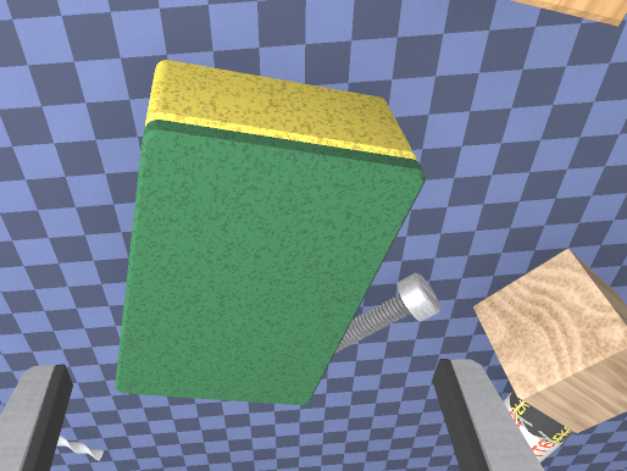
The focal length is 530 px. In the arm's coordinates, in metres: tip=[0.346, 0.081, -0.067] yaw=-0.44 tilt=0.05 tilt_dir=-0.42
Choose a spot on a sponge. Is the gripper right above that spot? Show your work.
Sponge: pixel (255, 232)
Going straight down, the gripper lands at: (244, 263)
Offset right in the picture ~ 0.002 m
Offset up in the picture ~ 0.010 m
Picture right, in the arm's axes = (cos(yaw), sin(yaw)) = (cos(-0.44), sin(-0.44)) = (0.905, -0.426)
Picture up, in the arm's axes = (-sin(yaw), cos(yaw)) = (0.426, 0.905)
Move = offset right * picture right + offset up * picture up = 0.002 * (0.905, -0.426) + 0.010 * (0.426, 0.905) = (0.006, 0.008) m
New position = tip + move = (0.346, 0.081) + (0.006, 0.008) = (0.352, 0.089) m
Distance to move = sqrt(0.006**2 + 0.008**2) = 0.010 m
Lined up (within 0.02 m)? 0.010 < 0.02, so yes
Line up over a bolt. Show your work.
Bolt: pixel (408, 303)
Going straight down, the gripper lands at: (244, 263)
Offset right in the picture ~ 0.055 m
Offset up in the picture ~ -0.047 m
Picture right, in the arm's axes = (cos(yaw), sin(yaw)) = (cos(-0.44), sin(-0.44)) = (0.905, -0.426)
Picture up, in the arm's axes = (-sin(yaw), cos(yaw)) = (0.426, 0.905)
Move = offset right * picture right + offset up * picture up = 0.055 * (0.905, -0.426) + (-0.047) * (0.426, 0.905) = (0.030, -0.066) m
New position = tip + move = (0.346, 0.081) + (0.030, -0.066) = (0.376, 0.015) m
Distance to move = sqrt(0.030**2 + (-0.066)**2) = 0.072 m
Lined up before the move (within 0.02 m)? 0.072 >= 0.02, so no
